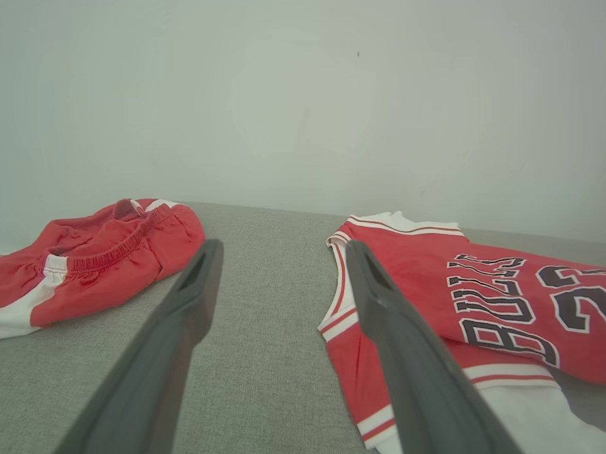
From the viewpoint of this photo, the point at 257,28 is 0.530 metres away.
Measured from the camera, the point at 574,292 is 0.258 metres away.
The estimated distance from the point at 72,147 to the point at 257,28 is 0.472 metres.
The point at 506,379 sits 0.227 metres from the camera.
